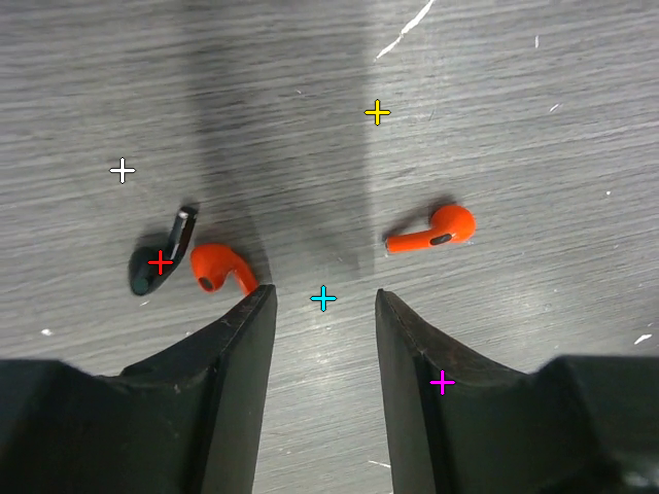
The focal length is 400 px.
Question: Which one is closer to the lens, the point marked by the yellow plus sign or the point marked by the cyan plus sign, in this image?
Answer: The point marked by the yellow plus sign.

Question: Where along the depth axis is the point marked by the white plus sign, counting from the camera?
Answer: 117 mm.

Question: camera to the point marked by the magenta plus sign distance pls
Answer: 64 mm.

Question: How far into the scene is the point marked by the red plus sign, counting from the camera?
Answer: 130 mm.

